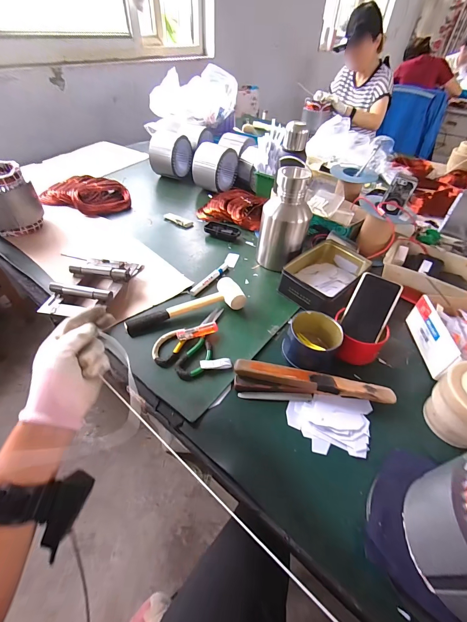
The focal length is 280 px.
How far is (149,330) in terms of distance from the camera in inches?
23.05

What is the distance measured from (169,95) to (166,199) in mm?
574

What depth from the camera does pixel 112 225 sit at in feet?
2.965

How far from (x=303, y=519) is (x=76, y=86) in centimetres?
201.4

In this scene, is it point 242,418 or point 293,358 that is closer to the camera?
point 242,418

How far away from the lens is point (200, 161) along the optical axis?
1.038 meters

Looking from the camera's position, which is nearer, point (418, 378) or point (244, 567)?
point (244, 567)

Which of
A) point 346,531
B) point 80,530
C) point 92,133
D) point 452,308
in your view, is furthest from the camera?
point 92,133

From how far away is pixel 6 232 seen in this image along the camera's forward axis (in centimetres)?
80.2

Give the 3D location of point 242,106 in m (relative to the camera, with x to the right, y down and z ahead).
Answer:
(0.069, -1.648, 2.261)

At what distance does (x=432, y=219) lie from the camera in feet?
3.235

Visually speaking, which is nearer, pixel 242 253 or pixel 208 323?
pixel 208 323

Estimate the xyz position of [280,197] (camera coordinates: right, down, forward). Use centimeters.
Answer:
(11.3, -27.2, 67.5)

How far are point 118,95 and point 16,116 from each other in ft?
1.897

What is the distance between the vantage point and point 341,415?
1.593ft

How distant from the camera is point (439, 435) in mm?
469

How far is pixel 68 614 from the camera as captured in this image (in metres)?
0.809

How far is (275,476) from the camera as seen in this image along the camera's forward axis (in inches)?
16.86

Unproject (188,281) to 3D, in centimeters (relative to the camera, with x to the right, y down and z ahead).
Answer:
(-11.4, -7.3, 70.6)

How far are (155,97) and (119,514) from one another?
1.696 meters

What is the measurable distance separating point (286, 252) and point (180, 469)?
919 mm

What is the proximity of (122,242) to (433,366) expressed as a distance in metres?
0.838

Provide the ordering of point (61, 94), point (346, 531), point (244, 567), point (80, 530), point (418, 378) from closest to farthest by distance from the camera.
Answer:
1. point (346, 531)
2. point (244, 567)
3. point (418, 378)
4. point (80, 530)
5. point (61, 94)
